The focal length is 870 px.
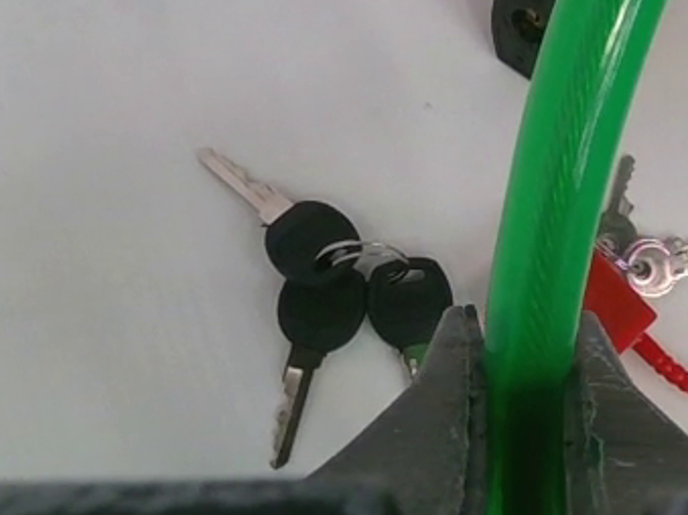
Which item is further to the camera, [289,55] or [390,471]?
[289,55]

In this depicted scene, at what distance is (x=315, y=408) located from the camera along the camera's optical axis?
23.3 centimetres

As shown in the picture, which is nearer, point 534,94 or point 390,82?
point 534,94

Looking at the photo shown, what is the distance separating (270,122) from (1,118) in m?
0.072

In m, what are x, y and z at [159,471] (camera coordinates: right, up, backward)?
(-0.044, -0.053, -0.233)

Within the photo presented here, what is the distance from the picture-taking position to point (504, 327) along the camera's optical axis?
0.106 m

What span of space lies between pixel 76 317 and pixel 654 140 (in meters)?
0.164

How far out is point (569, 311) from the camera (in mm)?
104

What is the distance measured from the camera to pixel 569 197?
0.323ft

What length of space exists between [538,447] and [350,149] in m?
0.156

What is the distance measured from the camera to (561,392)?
106mm

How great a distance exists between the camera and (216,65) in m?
0.261

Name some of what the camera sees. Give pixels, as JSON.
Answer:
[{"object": "green cable", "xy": [575, 104]}]

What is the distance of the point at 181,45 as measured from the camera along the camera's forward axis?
263 mm

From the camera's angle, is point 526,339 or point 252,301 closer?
point 526,339

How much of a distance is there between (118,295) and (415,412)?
6.30 inches

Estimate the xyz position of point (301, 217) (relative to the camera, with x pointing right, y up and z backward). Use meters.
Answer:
(-0.010, 0.010, -0.237)

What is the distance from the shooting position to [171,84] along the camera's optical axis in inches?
10.26
